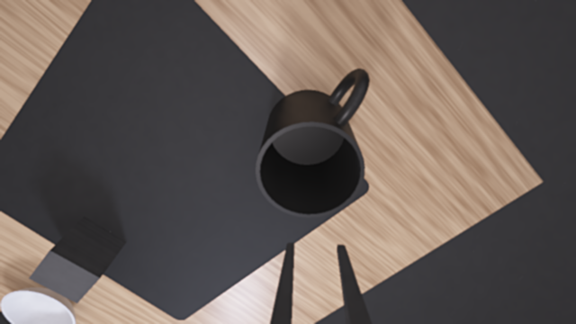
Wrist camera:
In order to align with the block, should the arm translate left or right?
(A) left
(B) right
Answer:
A
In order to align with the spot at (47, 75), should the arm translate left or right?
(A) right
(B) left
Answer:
B
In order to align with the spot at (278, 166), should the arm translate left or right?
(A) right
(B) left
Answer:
B
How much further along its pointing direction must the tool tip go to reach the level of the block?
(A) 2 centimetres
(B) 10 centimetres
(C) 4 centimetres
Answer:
B
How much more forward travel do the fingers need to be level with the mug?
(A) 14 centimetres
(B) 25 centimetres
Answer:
A
